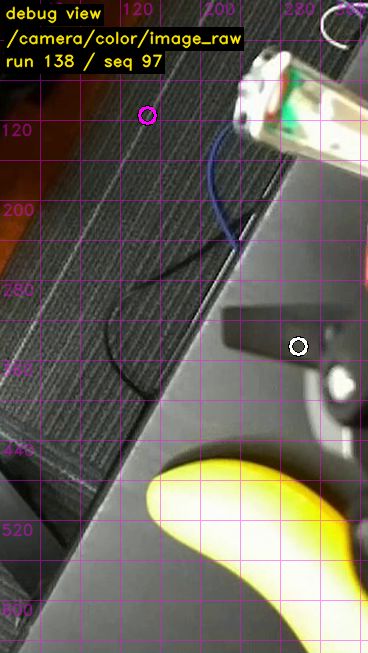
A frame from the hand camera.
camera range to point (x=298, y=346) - 129 mm
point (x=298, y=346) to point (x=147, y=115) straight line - 920 mm
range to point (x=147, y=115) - 1012 mm
